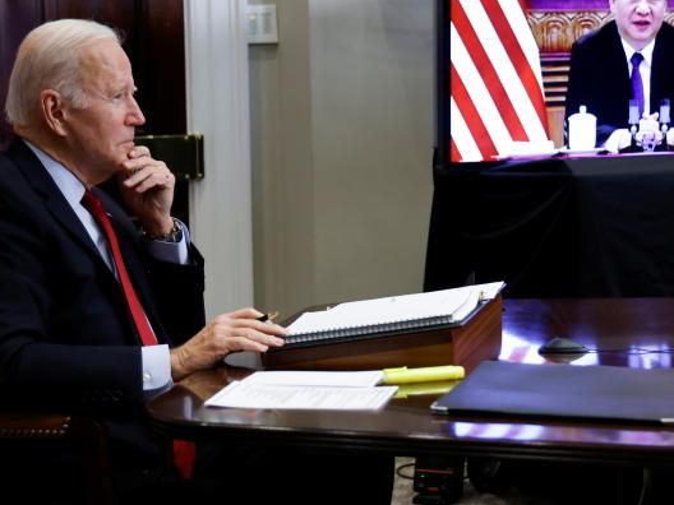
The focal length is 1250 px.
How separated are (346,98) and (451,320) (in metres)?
2.45

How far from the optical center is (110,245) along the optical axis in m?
1.92

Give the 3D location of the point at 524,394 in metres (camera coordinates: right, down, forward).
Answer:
(0.20, 0.15, 1.36)

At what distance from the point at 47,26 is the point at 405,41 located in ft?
6.94

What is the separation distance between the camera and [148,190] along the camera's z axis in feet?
6.78

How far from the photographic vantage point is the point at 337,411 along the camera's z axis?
1368mm

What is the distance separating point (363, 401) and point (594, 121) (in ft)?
7.39

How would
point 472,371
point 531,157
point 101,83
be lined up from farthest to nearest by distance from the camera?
point 531,157 → point 101,83 → point 472,371

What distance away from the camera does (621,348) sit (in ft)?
5.53

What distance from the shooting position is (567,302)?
2158 mm

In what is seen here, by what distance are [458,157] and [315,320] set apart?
5.66 ft

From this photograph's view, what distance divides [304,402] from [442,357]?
9.1 inches

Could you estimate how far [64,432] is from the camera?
61.1 inches

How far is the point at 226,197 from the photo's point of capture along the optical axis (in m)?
3.95

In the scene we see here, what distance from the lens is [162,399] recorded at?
1.49 m

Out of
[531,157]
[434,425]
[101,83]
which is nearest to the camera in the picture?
[434,425]

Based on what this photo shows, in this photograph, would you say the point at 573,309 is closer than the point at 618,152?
Yes

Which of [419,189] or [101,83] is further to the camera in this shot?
[419,189]

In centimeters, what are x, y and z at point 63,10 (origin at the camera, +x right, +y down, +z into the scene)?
(-80, -70, 364)

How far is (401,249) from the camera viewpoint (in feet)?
13.4

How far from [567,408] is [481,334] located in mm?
472

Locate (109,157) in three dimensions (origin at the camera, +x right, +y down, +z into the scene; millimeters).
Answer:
(-356, -149, 1951)

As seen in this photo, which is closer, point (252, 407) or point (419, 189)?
point (252, 407)
